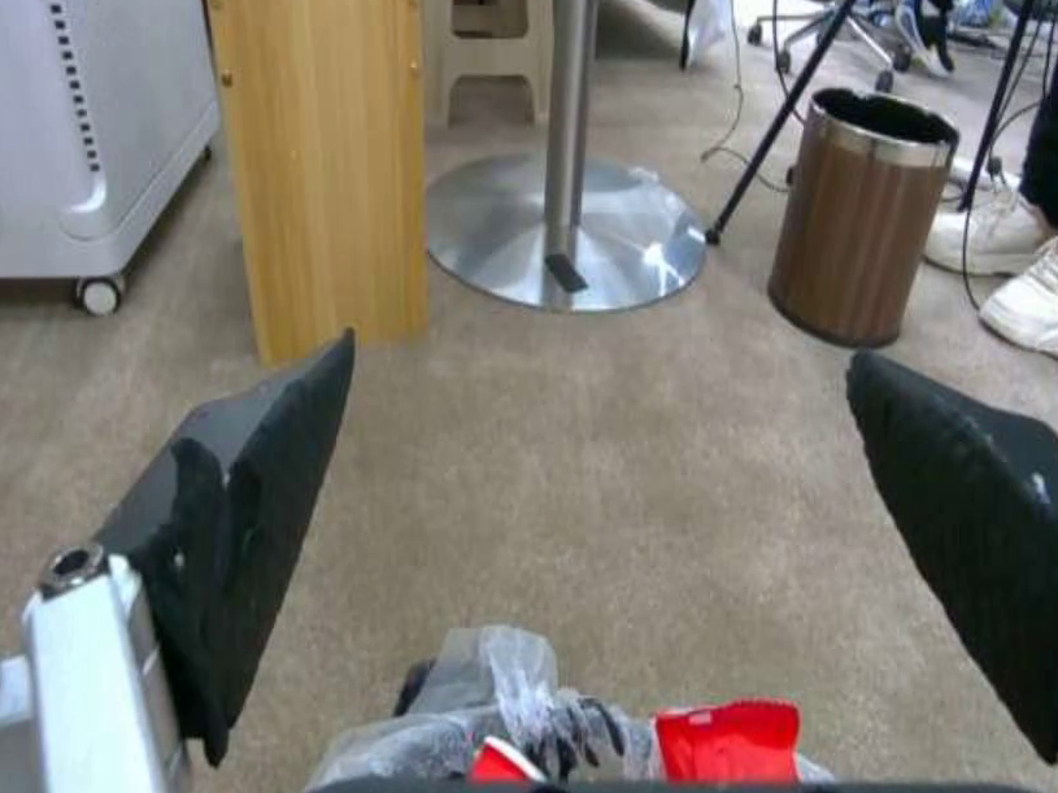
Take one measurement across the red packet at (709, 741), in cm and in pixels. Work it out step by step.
Real span ≈ 5.2 cm
Endpoints: (656, 741), (797, 741)
Apparent span = 797 − 656 = 141 px
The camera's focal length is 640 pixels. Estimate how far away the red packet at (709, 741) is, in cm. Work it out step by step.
Distance = focal length × real span / apparent span = 640 × 5.2 / 141 = 23.6 cm
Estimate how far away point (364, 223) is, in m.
0.811
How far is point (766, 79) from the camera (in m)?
2.000
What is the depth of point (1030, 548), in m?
0.084
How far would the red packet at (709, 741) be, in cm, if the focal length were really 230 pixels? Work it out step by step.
Distance = focal length × real span / apparent span = 230 × 5.2 / 141 = 8.5 cm
